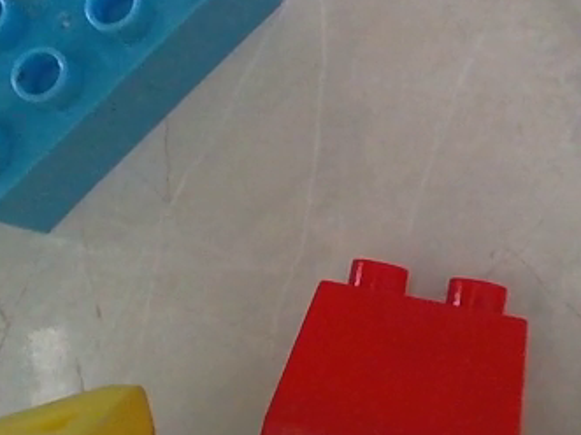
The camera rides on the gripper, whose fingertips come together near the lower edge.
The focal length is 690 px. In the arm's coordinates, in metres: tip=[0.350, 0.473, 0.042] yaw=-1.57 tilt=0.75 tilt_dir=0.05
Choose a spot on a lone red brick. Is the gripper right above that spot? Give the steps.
Lone red brick: at (392, 423)
Where the gripper would land: (394, 422)
Offset right in the image ~ 0.000 m
Offset up in the image ~ 0.001 m
Image right, in the arm's axes = (cos(yaw), sin(yaw)) = (cos(-1.57), sin(-1.57)) = (0.001, -1.000)
Image up, in the arm's axes = (-sin(yaw), cos(yaw)) = (1.000, 0.001)
Move = offset right * image right + offset up * image up = 0.000 * (0.001, -1.000) + 0.001 * (1.000, 0.001) = (0.001, 0.000) m
New position = tip + move = (0.350, 0.473) + (0.001, 0.000) = (0.351, 0.473) m
Length of the move = sqrt(0.001**2 + 0.000**2) = 0.001 m
Lined up (within 0.02 m)? 0.001 < 0.02, so yes
